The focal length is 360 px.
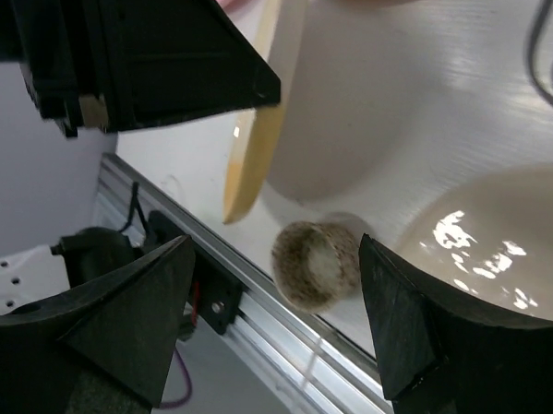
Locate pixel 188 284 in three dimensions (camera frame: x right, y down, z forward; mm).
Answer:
(-35, 31, 148)

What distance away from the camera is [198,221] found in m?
0.45

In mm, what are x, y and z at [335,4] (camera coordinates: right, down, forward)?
(50, -171, 300)

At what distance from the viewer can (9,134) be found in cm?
52.8

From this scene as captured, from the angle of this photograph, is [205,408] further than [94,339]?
Yes

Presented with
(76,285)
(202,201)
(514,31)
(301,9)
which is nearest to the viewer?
(301,9)

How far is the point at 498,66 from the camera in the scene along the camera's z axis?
22.0cm

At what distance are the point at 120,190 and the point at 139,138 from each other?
0.318ft

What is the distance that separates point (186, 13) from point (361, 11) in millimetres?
198

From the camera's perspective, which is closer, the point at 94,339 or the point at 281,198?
the point at 94,339

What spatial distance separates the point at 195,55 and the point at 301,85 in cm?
20.1

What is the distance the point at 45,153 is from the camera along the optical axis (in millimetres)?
571

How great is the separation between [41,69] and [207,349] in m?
0.40

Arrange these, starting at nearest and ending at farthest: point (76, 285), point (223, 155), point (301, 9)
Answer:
1. point (301, 9)
2. point (76, 285)
3. point (223, 155)

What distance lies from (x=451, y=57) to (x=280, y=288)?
0.21 m

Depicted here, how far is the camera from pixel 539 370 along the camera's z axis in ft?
0.15

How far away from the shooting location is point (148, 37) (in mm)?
129

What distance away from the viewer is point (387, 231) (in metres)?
0.28

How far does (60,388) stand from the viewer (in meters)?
0.07

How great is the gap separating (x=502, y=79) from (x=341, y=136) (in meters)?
0.12

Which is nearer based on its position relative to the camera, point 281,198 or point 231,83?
point 231,83

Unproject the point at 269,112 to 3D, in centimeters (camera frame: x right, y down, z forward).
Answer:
(-0.4, -4.8, 18.4)

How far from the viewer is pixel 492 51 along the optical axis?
22.2 centimetres
